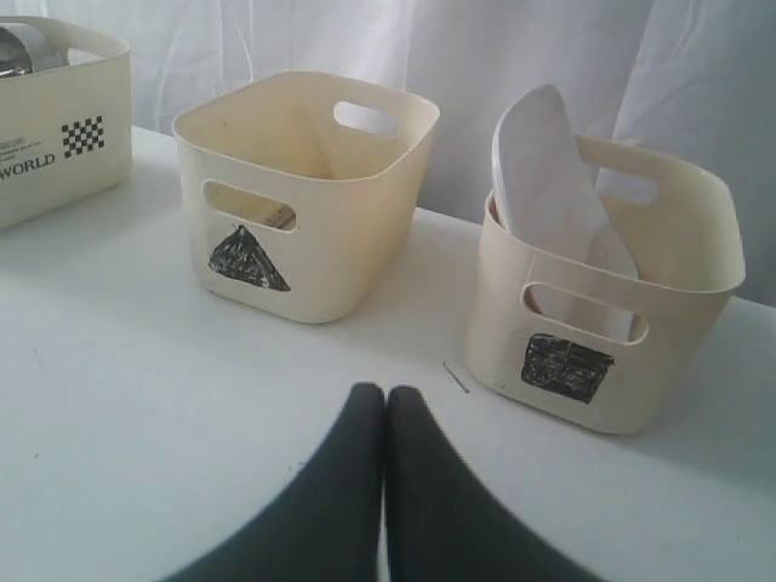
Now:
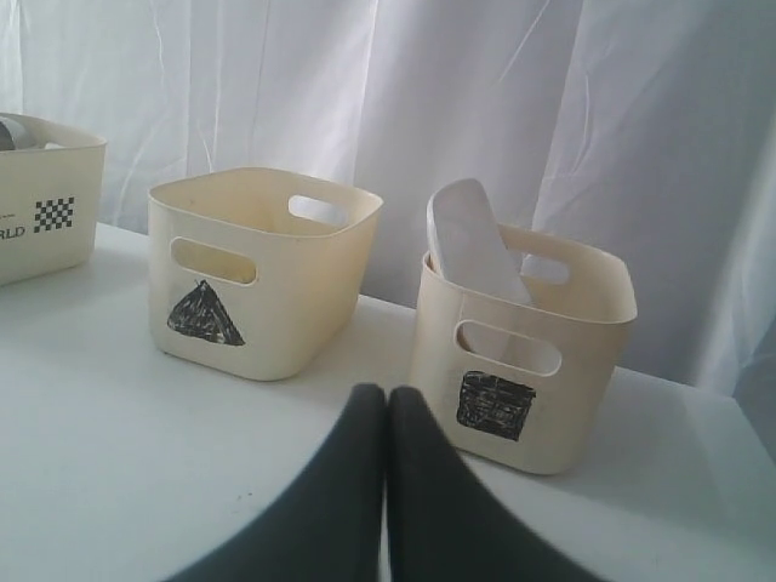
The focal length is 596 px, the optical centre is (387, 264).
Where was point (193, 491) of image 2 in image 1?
[241, 467]
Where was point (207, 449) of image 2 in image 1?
[255, 413]
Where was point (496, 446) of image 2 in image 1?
[563, 408]
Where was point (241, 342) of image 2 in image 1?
[287, 288]
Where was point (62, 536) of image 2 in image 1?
[110, 524]
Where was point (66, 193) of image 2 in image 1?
[92, 112]
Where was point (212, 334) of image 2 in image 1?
[256, 278]
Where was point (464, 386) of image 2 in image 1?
[531, 347]
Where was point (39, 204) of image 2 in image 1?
[65, 127]
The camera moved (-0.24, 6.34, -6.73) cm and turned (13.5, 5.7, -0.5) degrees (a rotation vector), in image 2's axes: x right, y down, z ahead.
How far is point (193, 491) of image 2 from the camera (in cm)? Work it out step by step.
Same point in image 1: (241, 467)
Lens distortion: small
With the camera's turn undone = (241, 467) rotated by (-13.5, -5.7, 0.5) degrees = (151, 649)
Disparity in y = 649 - 491 = 158 px
Pixels from centre = 649 - 264 = 385 px
Depth = (focal length * move down - pixels from centre * move ahead) / disparity = (596 * 6.34 - 385 * (-6.73)) / 158 = (3778.64 - (-2591.05)) / 158 = 6369.69 / 158 = 40.3 cm
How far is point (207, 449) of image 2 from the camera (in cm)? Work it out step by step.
Same point in image 1: (255, 413)
Lens distortion: small
With the camera's turn undone = (255, 413) rotated by (-13.5, -5.7, 0.5) degrees = (173, 580)
Disparity in y = 580 - 449 = 131 px
Pixels from centre = 580 - 264 = 316 px
Depth = (focal length * move down - pixels from centre * move ahead) / disparity = (596 * 6.34 - 316 * (-6.73)) / 131 = (3778.64 - (-2126.68)) / 131 = 5905.32 / 131 = 45.1 cm
